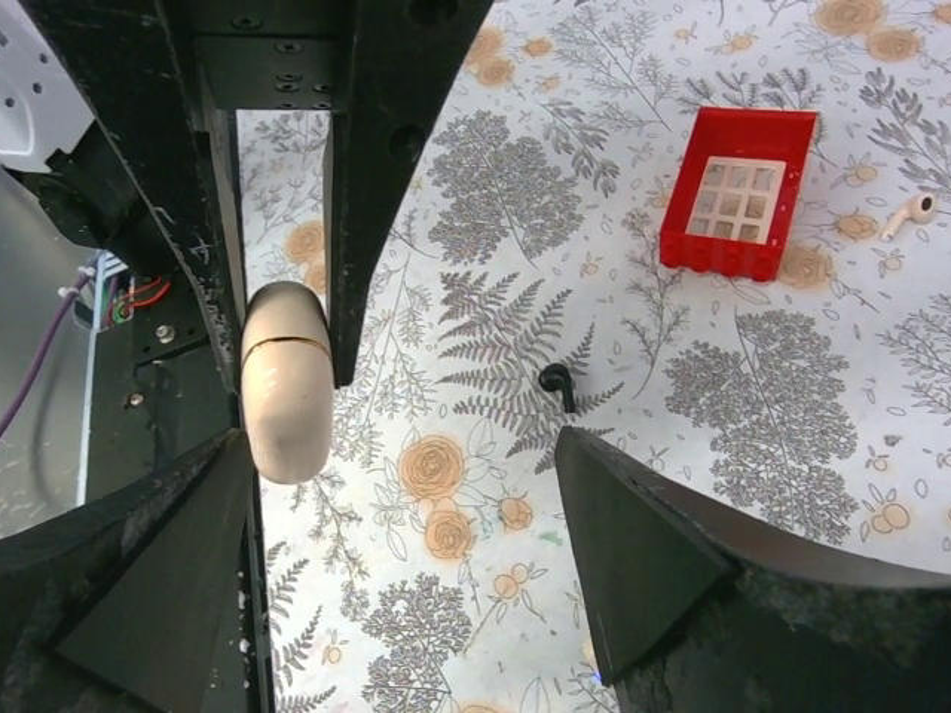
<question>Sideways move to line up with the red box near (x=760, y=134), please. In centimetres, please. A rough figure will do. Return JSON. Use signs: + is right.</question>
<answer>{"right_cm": 21}</answer>
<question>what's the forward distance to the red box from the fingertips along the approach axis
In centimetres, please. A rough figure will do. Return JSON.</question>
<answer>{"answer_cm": 27}</answer>
